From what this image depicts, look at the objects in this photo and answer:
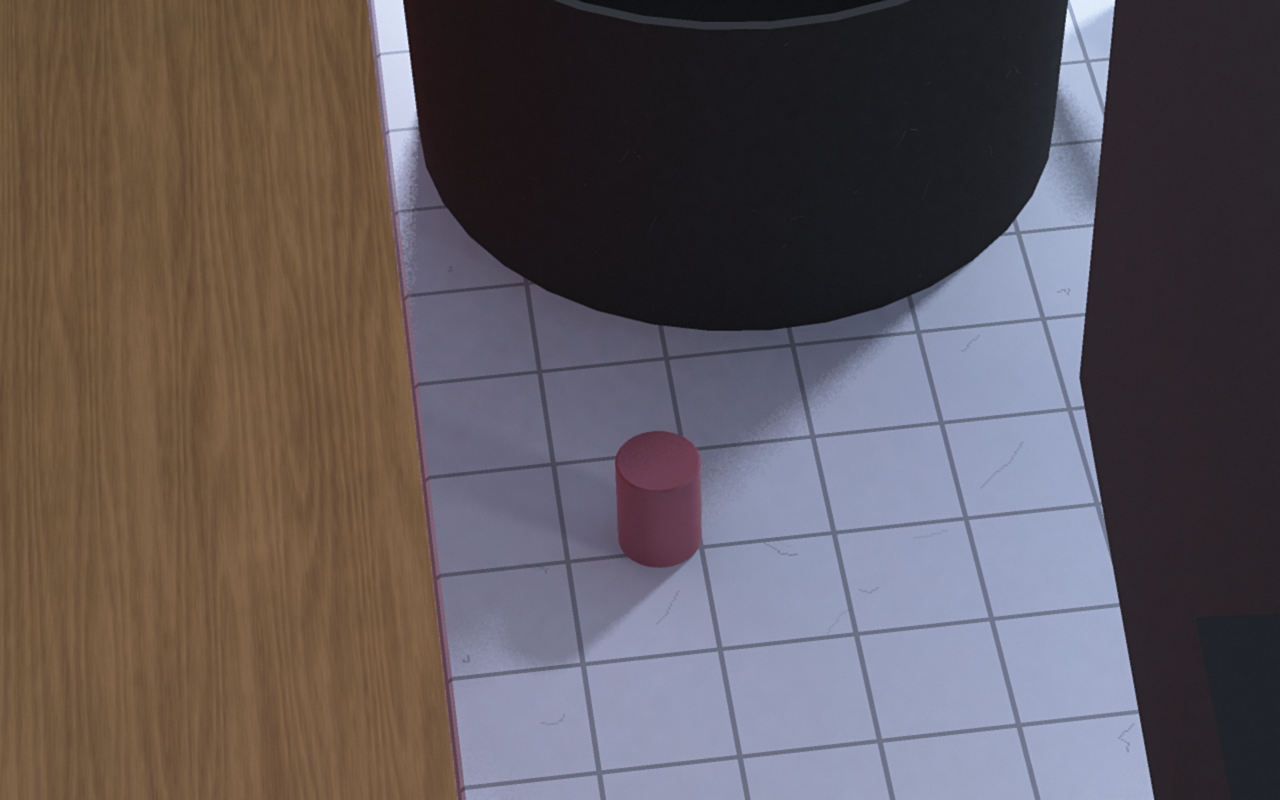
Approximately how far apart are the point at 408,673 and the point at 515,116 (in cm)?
90.5

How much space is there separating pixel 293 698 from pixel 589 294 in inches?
34.05

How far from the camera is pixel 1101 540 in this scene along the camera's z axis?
96.5cm

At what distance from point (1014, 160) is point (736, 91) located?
112mm

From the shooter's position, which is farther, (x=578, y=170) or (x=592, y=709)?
(x=578, y=170)

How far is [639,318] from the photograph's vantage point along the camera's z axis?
1.027 metres

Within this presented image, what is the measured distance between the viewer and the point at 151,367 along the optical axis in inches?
79.81

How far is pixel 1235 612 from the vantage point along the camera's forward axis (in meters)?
0.693

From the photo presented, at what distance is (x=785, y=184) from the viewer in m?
0.982

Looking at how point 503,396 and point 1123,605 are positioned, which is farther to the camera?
point 503,396

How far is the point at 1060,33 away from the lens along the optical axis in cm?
103.2

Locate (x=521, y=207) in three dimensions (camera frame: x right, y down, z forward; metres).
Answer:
(-0.034, -0.055, 1.019)

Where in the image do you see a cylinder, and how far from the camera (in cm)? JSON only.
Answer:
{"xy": [658, 499], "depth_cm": 94.1}

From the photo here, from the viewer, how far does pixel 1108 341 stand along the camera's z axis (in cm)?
84.7

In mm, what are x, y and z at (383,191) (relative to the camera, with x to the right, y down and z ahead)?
(-153, -124, 2126)

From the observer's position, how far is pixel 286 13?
2.243m

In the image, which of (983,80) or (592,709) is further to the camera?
(983,80)

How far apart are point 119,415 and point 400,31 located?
0.916 metres
